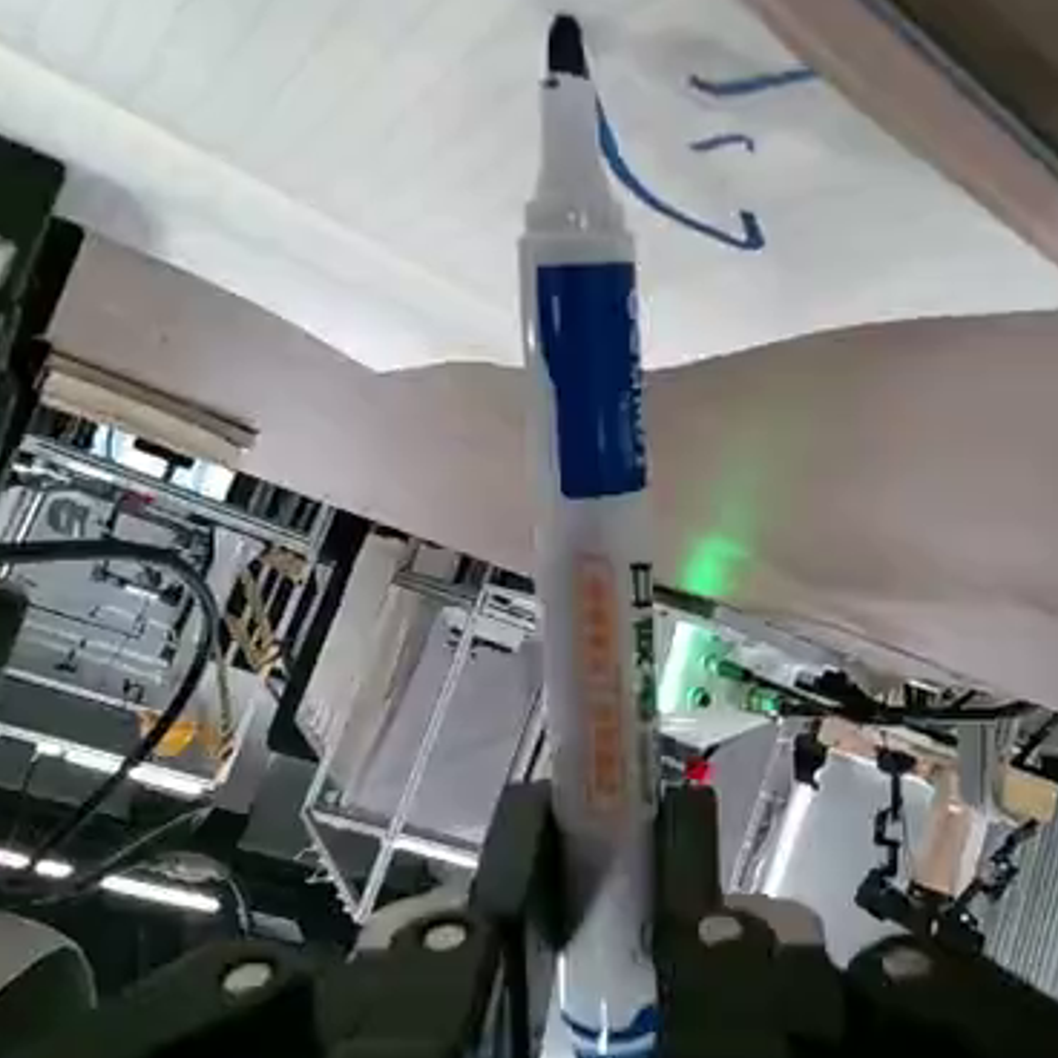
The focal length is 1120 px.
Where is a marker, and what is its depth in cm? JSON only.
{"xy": [576, 248], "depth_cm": 12.1}
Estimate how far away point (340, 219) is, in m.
0.23
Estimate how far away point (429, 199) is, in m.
0.20
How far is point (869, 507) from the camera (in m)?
0.37
